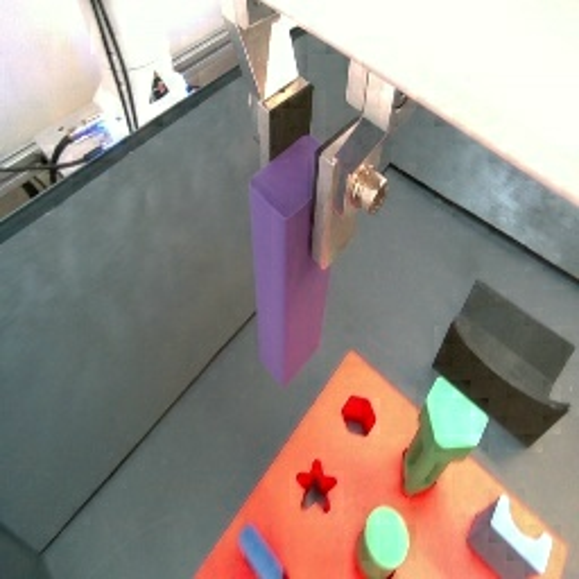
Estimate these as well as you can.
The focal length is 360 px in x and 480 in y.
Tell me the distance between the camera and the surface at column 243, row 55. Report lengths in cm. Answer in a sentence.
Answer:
Measured from the camera, the surface at column 243, row 55 is 12.7 cm away.
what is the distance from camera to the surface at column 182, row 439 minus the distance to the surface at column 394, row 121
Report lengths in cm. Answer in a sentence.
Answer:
The front-to-back separation from the surface at column 394, row 121 back to the surface at column 182, row 439 is 30.4 cm.
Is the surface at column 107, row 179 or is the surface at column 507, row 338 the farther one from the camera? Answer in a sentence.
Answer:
Between the surface at column 507, row 338 and the surface at column 107, row 179, the one that lies farther from the camera is the surface at column 507, row 338.
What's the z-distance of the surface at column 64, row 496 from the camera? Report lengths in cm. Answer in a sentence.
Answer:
From where the picture was taken, the surface at column 64, row 496 is about 36.3 cm away.
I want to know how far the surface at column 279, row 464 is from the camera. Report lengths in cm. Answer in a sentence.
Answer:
Seen from the camera, the surface at column 279, row 464 lies at a depth of 34.2 cm.
